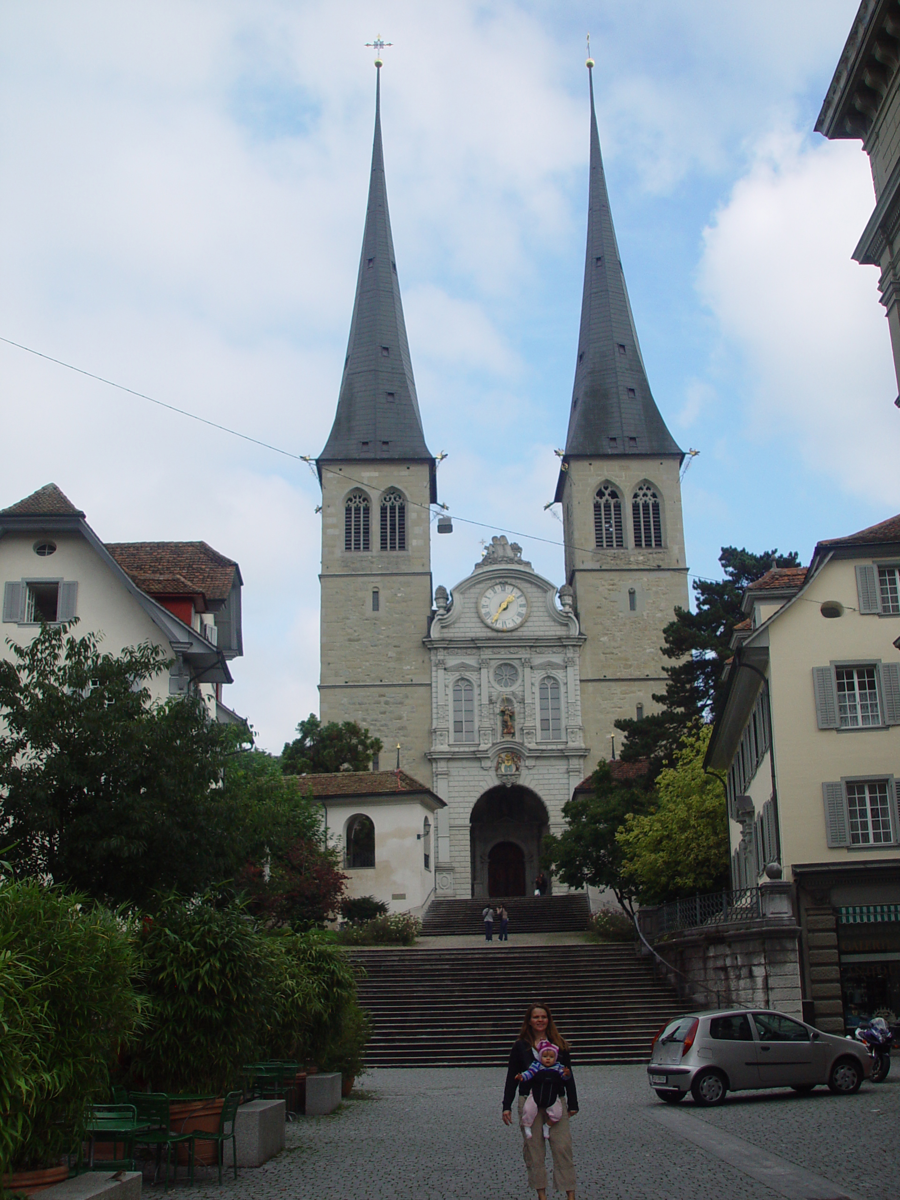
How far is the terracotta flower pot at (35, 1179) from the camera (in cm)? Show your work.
Edge pixels: (3, 1186), (68, 1176)
Real span ≈ 36.1 cm
Span in pixels = sqrt((68 - 3)^2 + (1186 - 1176)^2) = 66 px
Focal length ≈ 1220 px
Distance = focal length * real span / span in pixels = 1220 * 36.1 / 66 = 667.3 cm
